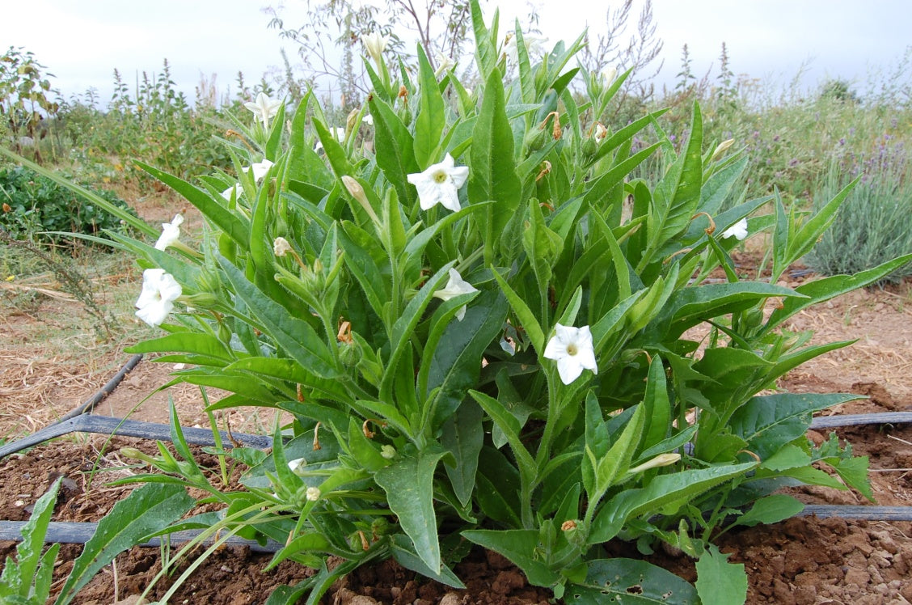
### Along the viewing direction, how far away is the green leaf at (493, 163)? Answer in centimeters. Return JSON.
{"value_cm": 63.3}

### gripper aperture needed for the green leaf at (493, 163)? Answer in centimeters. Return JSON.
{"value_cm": 3.2}

